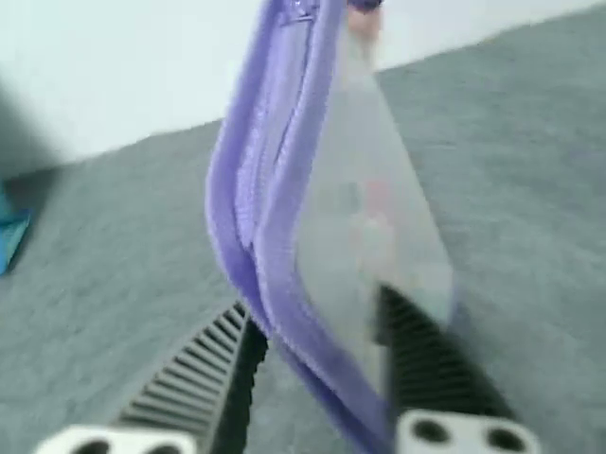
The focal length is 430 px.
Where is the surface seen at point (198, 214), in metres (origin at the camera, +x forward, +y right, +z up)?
(0.378, -0.092, 0.013)

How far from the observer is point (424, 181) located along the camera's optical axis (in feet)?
1.153

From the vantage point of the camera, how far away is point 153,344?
0.300m

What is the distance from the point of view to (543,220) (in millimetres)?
306

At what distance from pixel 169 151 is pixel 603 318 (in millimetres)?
395

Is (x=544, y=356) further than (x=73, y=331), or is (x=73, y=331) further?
(x=73, y=331)

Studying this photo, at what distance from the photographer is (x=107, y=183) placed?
1.417 ft

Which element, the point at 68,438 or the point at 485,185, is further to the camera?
the point at 485,185

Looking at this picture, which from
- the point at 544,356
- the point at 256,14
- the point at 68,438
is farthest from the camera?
the point at 256,14

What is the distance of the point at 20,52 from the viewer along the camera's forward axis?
1.221 ft

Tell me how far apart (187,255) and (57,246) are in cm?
13.1

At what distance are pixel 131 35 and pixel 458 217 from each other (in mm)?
325

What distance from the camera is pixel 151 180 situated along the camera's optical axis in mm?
421

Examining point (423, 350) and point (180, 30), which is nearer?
point (423, 350)

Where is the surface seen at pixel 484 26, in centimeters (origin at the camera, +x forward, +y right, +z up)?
(47.0, 19.9, 22.1)

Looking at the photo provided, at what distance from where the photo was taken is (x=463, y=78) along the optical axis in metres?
0.432

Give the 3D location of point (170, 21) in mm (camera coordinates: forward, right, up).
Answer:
(388, -118, 187)

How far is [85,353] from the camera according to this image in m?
0.306

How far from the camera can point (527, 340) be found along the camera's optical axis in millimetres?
255

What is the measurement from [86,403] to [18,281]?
0.488 ft

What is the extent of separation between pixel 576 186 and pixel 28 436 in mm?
417

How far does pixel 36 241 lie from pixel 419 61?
0.425 meters

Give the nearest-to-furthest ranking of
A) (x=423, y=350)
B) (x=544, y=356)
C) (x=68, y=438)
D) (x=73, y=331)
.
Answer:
(x=68, y=438)
(x=423, y=350)
(x=544, y=356)
(x=73, y=331)
